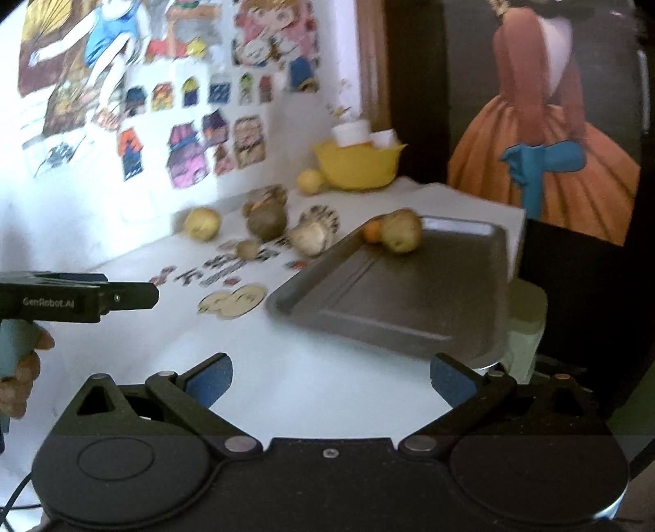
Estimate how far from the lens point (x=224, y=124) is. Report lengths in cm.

~48.5 centimetres

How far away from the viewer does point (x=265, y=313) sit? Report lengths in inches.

~11.0 inches

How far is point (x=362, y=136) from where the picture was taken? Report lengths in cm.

~59.9 centimetres

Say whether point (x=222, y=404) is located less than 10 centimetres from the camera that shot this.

no

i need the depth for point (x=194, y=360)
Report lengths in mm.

~226 millimetres

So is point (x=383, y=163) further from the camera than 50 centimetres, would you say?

yes

